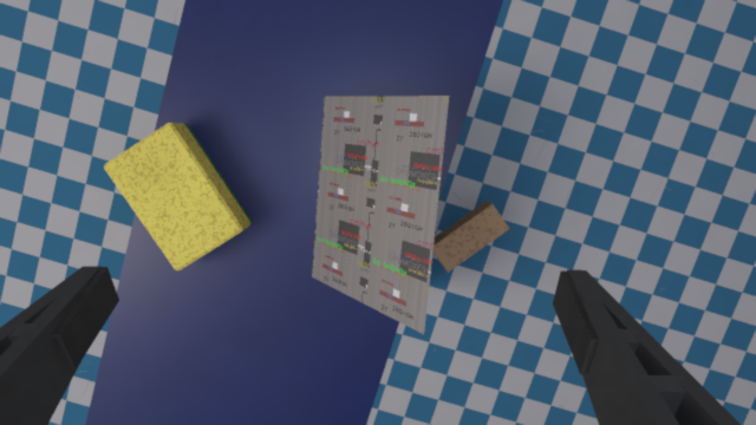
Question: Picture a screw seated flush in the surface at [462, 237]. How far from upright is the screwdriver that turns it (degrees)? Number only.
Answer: 0

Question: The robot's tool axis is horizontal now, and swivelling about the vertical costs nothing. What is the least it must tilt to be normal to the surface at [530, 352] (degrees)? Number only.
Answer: 90

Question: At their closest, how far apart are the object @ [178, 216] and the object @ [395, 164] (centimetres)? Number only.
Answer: 4.9

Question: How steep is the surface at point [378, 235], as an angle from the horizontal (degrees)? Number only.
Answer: 52

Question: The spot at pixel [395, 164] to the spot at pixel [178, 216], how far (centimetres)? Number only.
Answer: 16.3

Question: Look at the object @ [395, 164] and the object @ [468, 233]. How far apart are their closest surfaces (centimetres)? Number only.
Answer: 0.8

